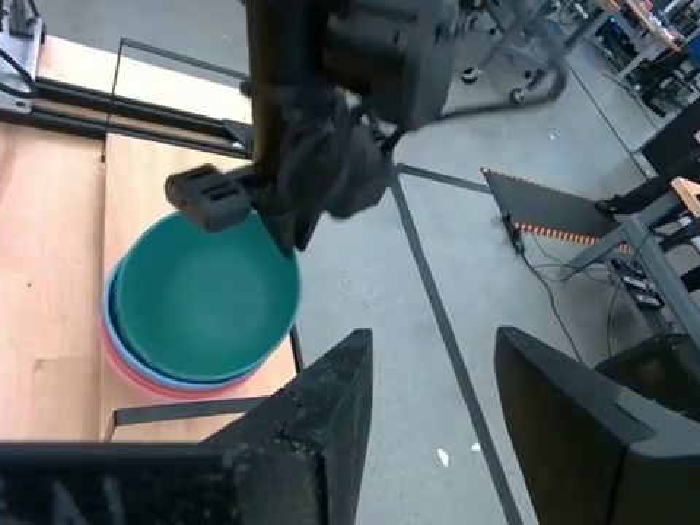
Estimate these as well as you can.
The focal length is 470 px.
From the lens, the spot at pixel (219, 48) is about 2.3 meters away.
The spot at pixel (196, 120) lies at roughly 0.7 meters from the camera.
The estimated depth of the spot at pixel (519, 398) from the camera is 0.1 meters.
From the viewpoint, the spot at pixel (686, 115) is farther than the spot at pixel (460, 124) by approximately 1.1 meters.
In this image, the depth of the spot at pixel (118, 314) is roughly 0.4 meters.
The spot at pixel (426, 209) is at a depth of 2.4 meters.
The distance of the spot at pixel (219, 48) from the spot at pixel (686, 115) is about 4.2 meters.
